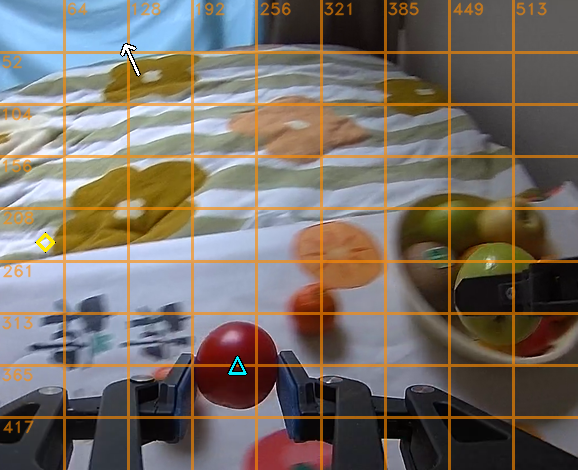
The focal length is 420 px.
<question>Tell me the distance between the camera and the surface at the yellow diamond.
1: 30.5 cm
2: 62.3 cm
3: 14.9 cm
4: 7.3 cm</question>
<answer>2</answer>
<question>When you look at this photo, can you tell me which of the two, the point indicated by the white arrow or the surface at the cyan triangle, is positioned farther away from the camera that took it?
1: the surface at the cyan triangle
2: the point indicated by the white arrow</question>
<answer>2</answer>
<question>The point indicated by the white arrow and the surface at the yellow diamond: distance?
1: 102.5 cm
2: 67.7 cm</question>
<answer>1</answer>
